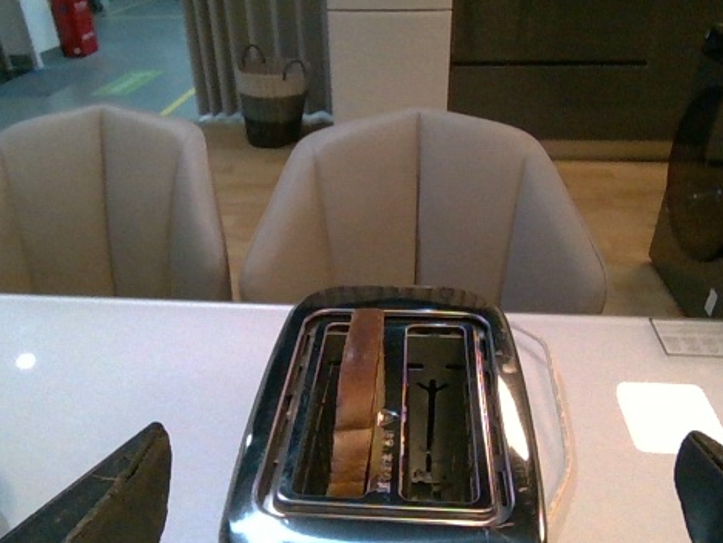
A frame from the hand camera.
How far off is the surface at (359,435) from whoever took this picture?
approximately 309mm

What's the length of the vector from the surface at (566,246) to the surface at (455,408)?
approximately 482mm

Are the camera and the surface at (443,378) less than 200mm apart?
no

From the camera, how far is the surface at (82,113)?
approximately 1007mm

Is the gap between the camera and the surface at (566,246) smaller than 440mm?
no

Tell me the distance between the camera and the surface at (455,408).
approximately 429mm

